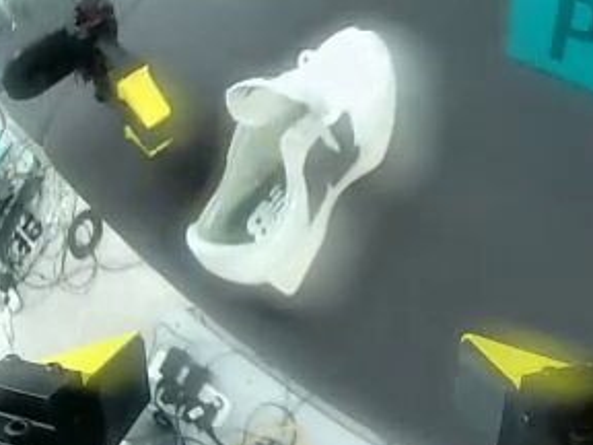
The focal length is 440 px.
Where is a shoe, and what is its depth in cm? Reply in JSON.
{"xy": [314, 128], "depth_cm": 34.2}
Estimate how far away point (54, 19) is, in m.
0.292
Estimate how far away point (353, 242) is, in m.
0.411
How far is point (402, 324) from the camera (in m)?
0.368
